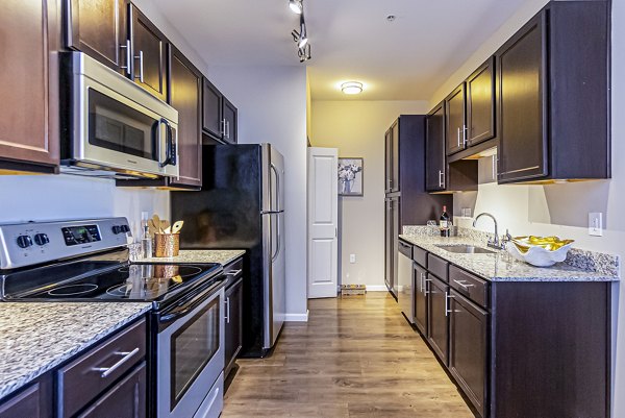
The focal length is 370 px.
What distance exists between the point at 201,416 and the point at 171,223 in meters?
1.59

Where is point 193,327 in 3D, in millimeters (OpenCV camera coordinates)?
(-571, 569, 1767)

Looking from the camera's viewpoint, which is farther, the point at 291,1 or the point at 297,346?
the point at 297,346

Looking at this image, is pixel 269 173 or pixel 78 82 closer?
pixel 78 82

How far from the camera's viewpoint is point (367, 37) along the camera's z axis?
3260mm

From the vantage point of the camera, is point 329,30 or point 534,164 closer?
point 534,164

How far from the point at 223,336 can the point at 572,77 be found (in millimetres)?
2431

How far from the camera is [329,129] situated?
17.7 ft

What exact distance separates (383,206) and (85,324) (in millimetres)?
4611

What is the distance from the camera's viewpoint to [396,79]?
4422 mm

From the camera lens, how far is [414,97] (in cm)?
524

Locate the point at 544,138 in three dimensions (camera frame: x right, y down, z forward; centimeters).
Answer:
(123, -37, 195)

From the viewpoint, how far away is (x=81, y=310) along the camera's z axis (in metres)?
1.27

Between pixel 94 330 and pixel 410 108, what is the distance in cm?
512

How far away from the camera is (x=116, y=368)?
1169mm

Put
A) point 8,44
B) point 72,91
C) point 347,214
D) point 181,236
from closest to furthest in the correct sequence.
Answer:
point 8,44 → point 72,91 → point 181,236 → point 347,214

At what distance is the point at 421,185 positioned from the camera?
4.29 meters

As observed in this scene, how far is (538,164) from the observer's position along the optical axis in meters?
2.00

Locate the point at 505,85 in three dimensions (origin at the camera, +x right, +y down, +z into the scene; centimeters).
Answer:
(123, -78, 235)

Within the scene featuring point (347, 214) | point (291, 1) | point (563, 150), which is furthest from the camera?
point (347, 214)

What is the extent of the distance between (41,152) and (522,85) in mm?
2384

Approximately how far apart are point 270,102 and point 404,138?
5.23 feet

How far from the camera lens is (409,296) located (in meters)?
3.72
